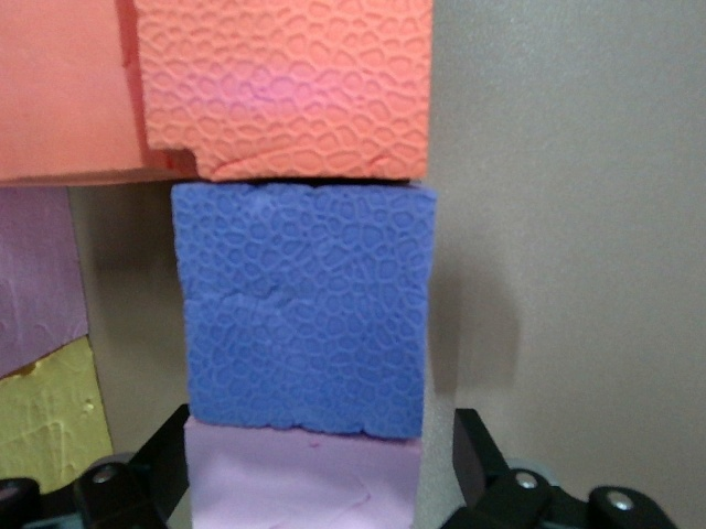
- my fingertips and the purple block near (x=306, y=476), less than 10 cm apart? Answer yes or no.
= yes
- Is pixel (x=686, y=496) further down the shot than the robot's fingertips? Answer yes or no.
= yes
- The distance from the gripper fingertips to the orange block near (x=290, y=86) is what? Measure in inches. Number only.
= 5.0
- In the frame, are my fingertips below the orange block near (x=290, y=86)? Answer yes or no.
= yes
